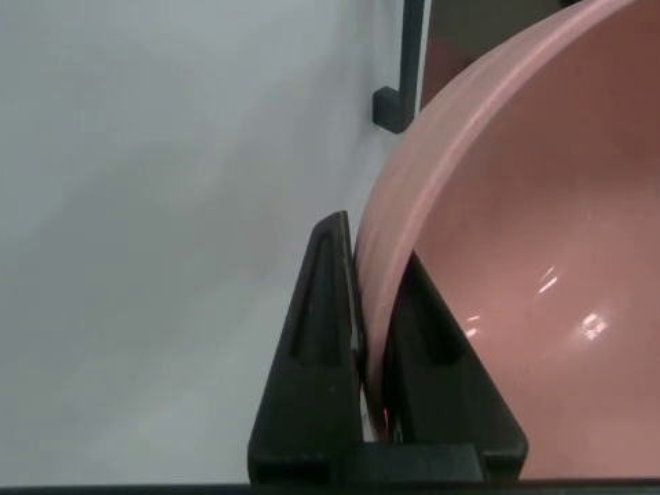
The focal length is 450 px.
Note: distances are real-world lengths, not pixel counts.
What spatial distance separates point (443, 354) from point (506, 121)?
77mm

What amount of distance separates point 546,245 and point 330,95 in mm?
130

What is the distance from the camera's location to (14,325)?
18.1cm

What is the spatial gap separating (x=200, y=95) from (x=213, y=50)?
18 mm

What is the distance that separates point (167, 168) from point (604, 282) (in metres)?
0.172

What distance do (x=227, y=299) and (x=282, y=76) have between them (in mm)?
134

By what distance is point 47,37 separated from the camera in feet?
0.434

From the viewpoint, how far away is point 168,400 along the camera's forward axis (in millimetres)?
290

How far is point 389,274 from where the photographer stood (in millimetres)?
79

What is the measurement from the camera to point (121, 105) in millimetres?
159

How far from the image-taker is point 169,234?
0.209m

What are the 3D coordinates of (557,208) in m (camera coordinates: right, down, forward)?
(0.075, -0.013, 0.148)

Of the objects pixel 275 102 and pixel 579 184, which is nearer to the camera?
pixel 579 184

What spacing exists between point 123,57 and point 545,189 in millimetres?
146

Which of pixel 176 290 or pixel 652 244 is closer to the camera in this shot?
pixel 652 244

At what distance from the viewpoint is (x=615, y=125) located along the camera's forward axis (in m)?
0.132

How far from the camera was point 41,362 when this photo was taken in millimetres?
202

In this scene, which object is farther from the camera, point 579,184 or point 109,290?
point 109,290

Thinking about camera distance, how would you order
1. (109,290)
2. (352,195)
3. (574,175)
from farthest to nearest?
(352,195) > (109,290) > (574,175)

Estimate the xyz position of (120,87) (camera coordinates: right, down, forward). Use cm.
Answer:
(-7.3, -5.6, 15.5)

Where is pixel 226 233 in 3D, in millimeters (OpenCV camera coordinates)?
(-54, -7, 234)

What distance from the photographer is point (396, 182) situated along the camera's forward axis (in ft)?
0.300

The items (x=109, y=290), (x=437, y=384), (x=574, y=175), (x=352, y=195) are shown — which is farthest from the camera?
(x=352, y=195)
